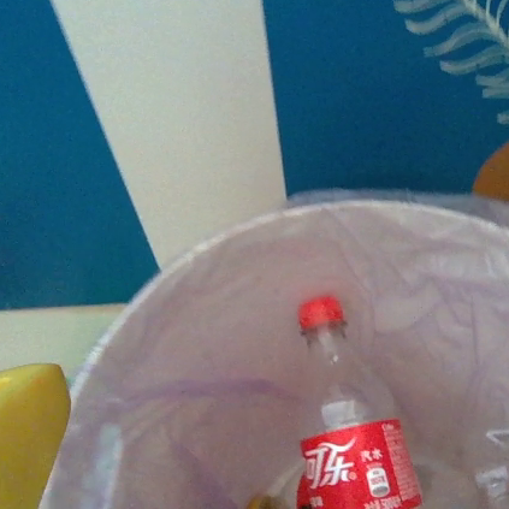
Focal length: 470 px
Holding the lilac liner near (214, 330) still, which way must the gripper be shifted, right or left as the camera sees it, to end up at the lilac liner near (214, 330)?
left
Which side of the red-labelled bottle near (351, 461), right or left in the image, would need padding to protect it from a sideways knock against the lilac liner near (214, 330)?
left
